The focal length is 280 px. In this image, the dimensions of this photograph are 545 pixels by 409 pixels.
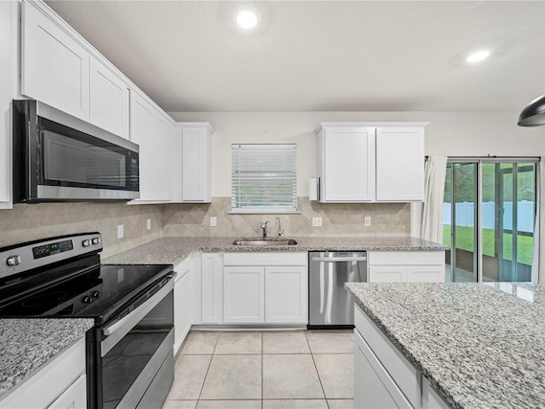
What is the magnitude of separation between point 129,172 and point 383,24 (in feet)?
6.43

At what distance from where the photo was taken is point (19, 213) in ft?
4.90

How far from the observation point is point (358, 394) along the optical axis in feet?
4.61

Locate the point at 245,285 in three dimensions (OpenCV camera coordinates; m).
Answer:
(-0.29, 0.86, 2.92)

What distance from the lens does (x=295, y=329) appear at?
2992 mm

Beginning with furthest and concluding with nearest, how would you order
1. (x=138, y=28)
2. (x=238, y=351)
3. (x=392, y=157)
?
(x=392, y=157), (x=238, y=351), (x=138, y=28)

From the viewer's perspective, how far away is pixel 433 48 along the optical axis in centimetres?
211

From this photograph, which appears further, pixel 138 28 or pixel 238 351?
pixel 238 351

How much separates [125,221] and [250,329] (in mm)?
1698

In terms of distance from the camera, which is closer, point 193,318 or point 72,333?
point 72,333

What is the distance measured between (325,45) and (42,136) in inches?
72.8

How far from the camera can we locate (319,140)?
11.3 ft

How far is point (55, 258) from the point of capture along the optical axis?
1613 mm

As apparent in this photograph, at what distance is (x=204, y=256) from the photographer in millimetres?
2899

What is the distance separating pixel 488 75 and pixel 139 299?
132 inches

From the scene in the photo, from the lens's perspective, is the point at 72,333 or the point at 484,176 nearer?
the point at 72,333

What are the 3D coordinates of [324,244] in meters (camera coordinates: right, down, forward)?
(0.56, 0.44, 3.07)

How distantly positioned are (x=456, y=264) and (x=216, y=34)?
12.7 feet

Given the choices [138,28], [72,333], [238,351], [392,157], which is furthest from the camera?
[392,157]

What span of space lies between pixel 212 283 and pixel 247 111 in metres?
2.13

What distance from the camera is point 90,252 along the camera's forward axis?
1.96m

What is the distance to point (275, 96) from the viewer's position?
304 cm

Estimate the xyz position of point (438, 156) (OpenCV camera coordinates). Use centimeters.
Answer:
(209, -60, 359)
